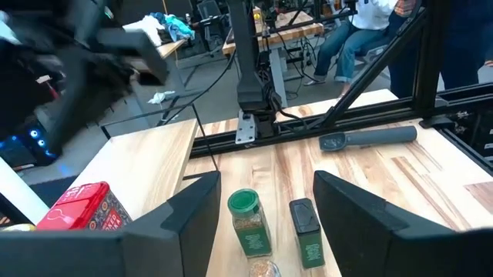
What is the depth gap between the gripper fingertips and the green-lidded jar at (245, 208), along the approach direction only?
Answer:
18.6 centimeters forward.
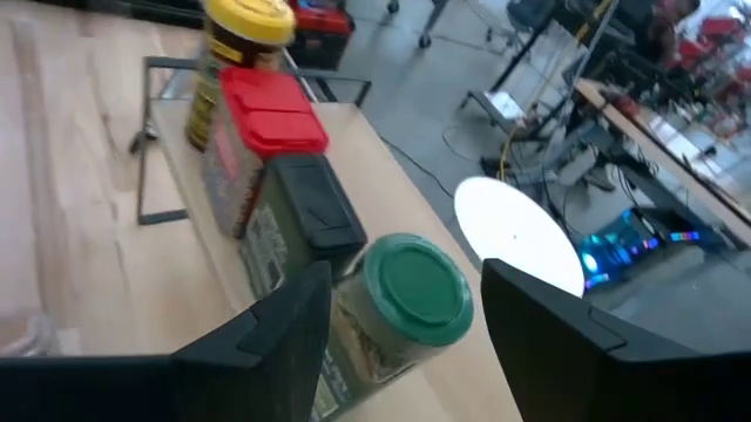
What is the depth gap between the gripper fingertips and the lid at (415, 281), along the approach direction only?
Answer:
2.2 centimeters forward.
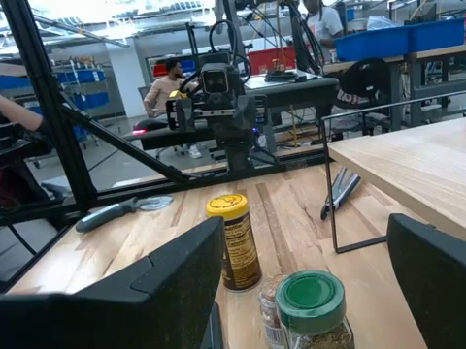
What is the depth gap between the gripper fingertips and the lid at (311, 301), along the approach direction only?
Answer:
5.8 centimeters forward.
